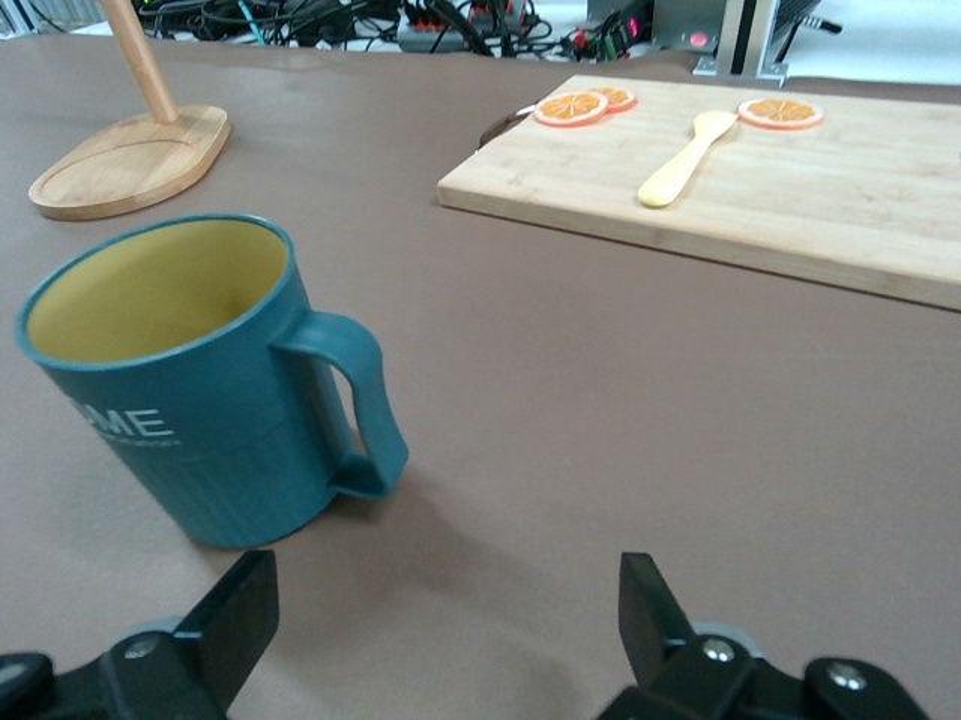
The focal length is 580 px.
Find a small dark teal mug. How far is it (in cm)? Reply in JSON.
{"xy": [245, 398], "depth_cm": 17.2}
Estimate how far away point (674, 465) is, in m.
0.228
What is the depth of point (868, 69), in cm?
54.3
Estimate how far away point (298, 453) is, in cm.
19.9
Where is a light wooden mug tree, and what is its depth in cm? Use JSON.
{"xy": [141, 161], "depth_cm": 48.9}
